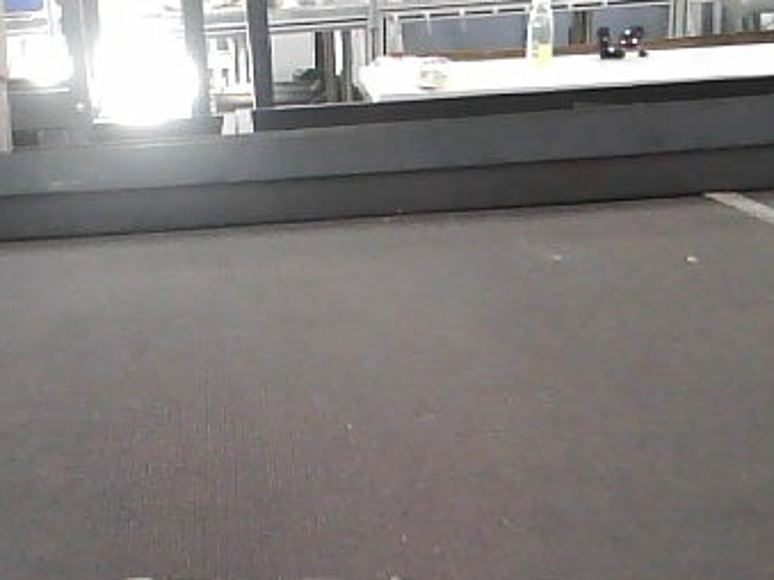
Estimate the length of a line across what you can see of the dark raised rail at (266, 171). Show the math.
Physical size ≈ 7.8 cm
Edges: (264, 132), (270, 223)
Size in the image = √((270 - 264)² + (223 - 132)²) = 91 px
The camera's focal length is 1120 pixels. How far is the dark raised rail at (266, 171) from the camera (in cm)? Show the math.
Depth = focal length · physical size / size in the image = 1120 · 7.8 / 91 = 96.0 cm
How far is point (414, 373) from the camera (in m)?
0.636
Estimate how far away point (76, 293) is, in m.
0.816
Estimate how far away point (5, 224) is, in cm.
97.7
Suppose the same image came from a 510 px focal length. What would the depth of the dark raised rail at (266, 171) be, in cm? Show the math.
Depth = focal length · physical size / size in the image = 510 · 7.8 / 91 = 43.7 cm
